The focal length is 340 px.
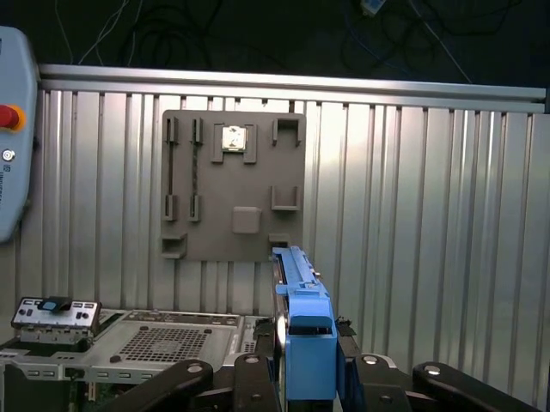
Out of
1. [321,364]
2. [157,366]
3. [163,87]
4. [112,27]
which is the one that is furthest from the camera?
[112,27]

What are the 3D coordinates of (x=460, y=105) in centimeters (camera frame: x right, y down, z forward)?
(27.5, -15.6, 50.0)

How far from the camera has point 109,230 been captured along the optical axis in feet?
1.641

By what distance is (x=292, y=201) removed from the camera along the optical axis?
492 millimetres

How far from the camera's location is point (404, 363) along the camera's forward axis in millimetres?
513

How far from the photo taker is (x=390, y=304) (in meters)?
0.510

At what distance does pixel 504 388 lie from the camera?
51.8 centimetres

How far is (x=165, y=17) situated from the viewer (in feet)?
4.269

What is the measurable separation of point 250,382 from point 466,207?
1.666ft

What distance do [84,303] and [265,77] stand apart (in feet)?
1.242

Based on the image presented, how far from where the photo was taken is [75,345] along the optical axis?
0.375 meters

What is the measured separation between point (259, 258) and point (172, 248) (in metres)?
0.124

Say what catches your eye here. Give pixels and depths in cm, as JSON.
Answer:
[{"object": "dark floor", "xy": [284, 26], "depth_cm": 130.1}]

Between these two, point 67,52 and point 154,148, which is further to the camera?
point 67,52

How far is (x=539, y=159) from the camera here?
0.507 meters

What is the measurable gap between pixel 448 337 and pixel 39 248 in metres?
0.629

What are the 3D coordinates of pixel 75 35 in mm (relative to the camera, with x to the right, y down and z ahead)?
(-780, -683, 1313)
